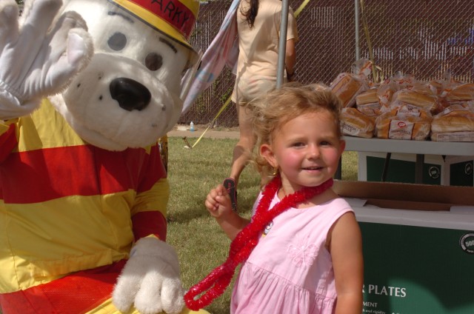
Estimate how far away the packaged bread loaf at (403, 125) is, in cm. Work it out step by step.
Opposite edges: (375, 125), (431, 125)
Real size ≈ 24.4 cm
Apparent size = 431 - 375 = 56 px
Focal length ≈ 610 px
Distance from the camera = focal length × real size / apparent size = 610 × 24.4 / 56 = 265.8 cm
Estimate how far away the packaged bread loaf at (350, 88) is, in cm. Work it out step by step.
Opposite edges: (361, 78), (342, 107)
Real size ≈ 18.5 cm
Apparent size = √((361 - 342)² + (107 - 78)²) = 35 px
Distance from the camera = focal length × real size / apparent size = 610 × 18.5 / 35 = 322.4 cm
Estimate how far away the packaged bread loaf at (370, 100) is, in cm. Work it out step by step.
Opposite edges: (374, 87), (374, 116)
Real size ≈ 15.0 cm
Apparent size = 116 - 87 = 29 px
Distance from the camera = focal length × real size / apparent size = 610 × 15.0 / 29 = 315.5 cm
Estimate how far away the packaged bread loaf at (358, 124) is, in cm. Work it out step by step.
Opposite edges: (341, 122), (375, 122)
Real size ≈ 15.3 cm
Apparent size = 375 - 341 = 34 px
Distance from the camera = focal length × real size / apparent size = 610 × 15.3 / 34 = 274.5 cm
